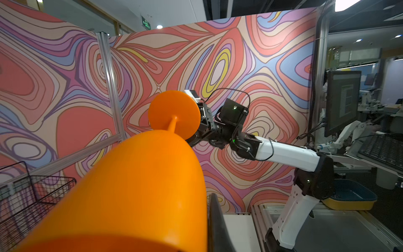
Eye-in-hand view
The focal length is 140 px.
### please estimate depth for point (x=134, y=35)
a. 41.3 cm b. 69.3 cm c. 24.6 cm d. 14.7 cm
b.

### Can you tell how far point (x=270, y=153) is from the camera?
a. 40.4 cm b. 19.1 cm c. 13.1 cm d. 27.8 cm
a.

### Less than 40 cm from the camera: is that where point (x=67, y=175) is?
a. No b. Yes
a.

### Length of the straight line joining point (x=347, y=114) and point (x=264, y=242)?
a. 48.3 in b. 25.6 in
b.

